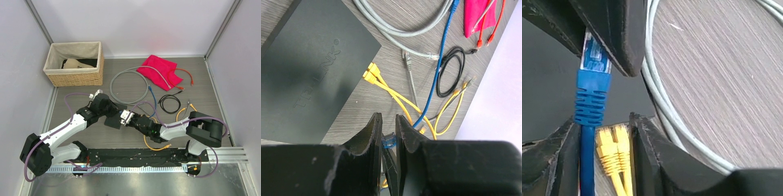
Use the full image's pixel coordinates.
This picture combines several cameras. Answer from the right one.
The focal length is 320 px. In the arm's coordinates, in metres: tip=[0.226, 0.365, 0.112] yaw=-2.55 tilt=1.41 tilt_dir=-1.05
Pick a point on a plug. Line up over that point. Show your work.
Plug: at (595, 66)
Spot straight below the gripper: (552, 171)
Gap right in the picture ≈ -0.016 m (as if seen from straight overhead; perspective puts the point's pixel right of the landing spot)
Gap up in the picture ≈ 0.012 m
Picture right, in the arm's axes = (cos(yaw), sin(yaw)) = (cos(-2.55), sin(-2.55)) = (-0.830, -0.558)
Picture up, in the arm's axes = (-sin(yaw), cos(yaw)) = (0.558, -0.830)
Move = gap right × picture right + gap up × picture up = -0.016 × (-0.830, -0.558) + 0.012 × (0.558, -0.830) = (0.020, -0.001) m
New position = tip + move = (0.226, 0.365) + (0.020, -0.001) = (0.246, 0.364) m
Length of the move = √(0.020² + (-0.001)²) = 0.02002 m
Lined up before the move (within 0.02 m)? 0.02002 ≥ 0.02, so no
